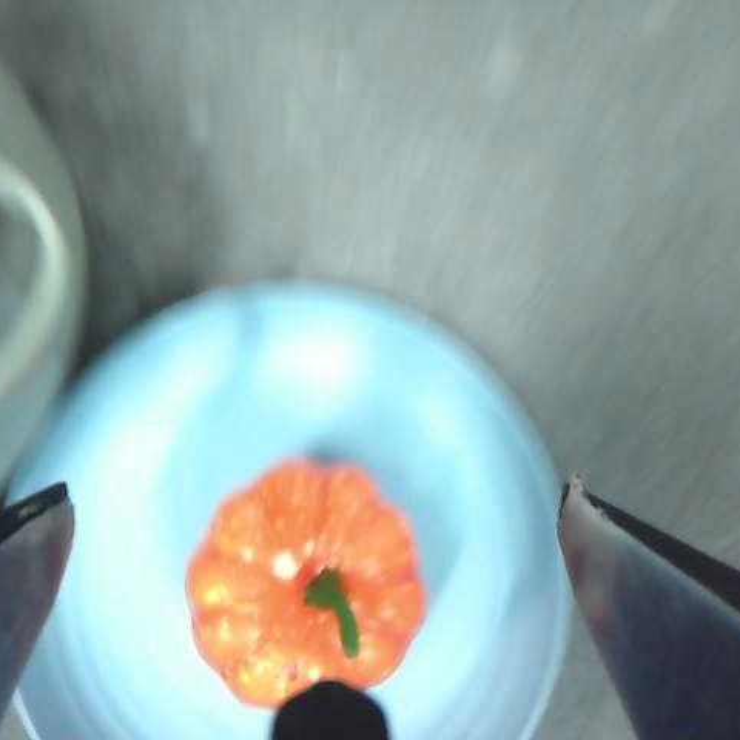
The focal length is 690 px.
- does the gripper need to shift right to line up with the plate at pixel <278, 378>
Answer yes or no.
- No.
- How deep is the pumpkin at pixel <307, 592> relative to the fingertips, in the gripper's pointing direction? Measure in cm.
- 5.3 centimeters.
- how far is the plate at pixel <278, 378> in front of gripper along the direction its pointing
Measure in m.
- 0.150 meters.
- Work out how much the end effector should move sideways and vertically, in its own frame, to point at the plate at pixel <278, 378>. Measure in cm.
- 1.6 centimeters left, 3.5 centimeters down.
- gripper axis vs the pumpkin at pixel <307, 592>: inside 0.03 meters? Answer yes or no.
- No.
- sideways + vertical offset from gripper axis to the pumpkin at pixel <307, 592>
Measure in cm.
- 0.3 centimeters left, 6.5 centimeters down.
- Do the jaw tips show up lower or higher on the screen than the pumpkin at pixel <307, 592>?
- Higher.
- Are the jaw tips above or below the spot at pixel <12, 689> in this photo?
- Above.
